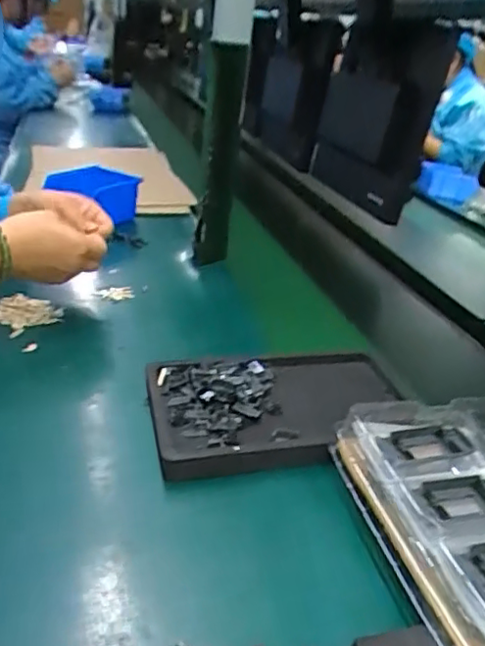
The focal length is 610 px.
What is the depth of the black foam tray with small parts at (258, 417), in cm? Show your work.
Opposite edges: (152, 424), (401, 398)
True span: about 23.1 cm
Span in the image = sqrt((401 - 152)^2 + (424 - 398)^2) = 250 px
Depth = focal length * true span / span in the image = 610 * 23.1 / 250 = 56.4 cm
